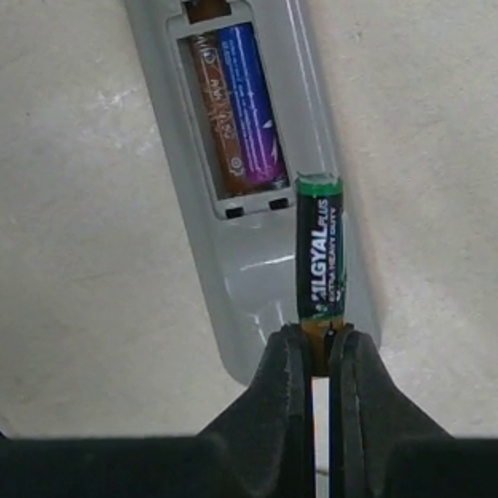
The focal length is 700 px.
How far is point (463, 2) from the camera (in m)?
0.193
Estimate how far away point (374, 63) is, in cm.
20.0
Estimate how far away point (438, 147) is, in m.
0.203
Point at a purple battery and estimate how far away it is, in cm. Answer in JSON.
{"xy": [254, 120], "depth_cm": 18.7}
